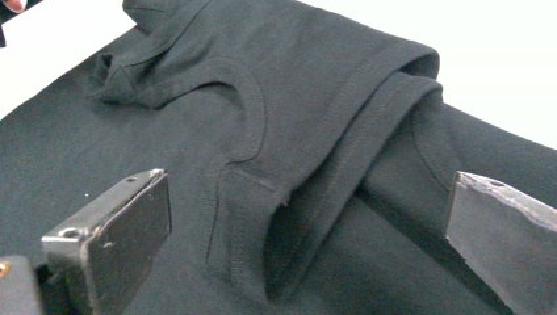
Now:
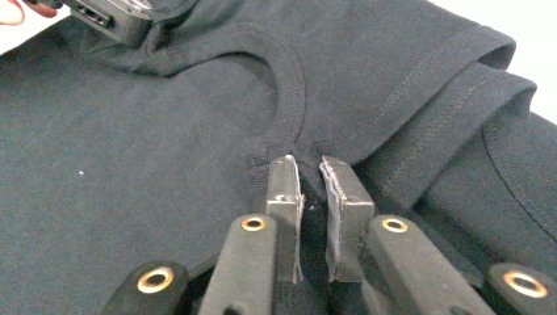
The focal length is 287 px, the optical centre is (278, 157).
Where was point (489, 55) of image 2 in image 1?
[411, 64]
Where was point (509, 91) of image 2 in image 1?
[419, 92]
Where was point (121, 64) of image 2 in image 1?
[118, 101]
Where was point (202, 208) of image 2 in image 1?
[186, 214]
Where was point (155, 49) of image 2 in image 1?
[144, 86]
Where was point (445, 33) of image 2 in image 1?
[373, 50]
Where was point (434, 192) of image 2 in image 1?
[371, 181]
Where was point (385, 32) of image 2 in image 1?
[326, 54]
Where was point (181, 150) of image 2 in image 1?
[169, 168]
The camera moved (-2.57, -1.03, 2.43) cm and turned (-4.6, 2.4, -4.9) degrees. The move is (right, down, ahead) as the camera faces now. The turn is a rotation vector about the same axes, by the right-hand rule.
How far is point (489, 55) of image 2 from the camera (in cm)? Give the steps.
Same point in image 1: (411, 64)
Lens distortion: small
Corrected for the turn = (411, 64) rotated by (4.6, -2.4, 4.9) degrees = (409, 51)
Disparity in x = 409 − 489 = -80 px
Pixels from centre = 409 − 278 = 131 px
Depth = (focal length × move right − pixels from centre × move ahead) / disparity = (287 × (-2.57) − 131 × 2.43) / (-80) = (-737.59 − 318.33) / (-80) = -1055.92 / (-80) = 13.2 cm
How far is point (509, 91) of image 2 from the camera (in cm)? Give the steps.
Same point in image 1: (419, 92)
Lens distortion: small
Corrected for the turn = (419, 92) rotated by (4.6, -2.4, 4.9) degrees = (413, 81)
Disparity in x = 413 − 509 = -96 px
Pixels from centre = 413 − 278 = 135 px
Depth = (focal length × move right − pixels from centre × move ahead) / disparity = (287 × (-2.57) − 135 × 2.43) / (-96) = (-737.59 − 328.05) / (-96) = -1065.64 / (-96) = 11.1 cm
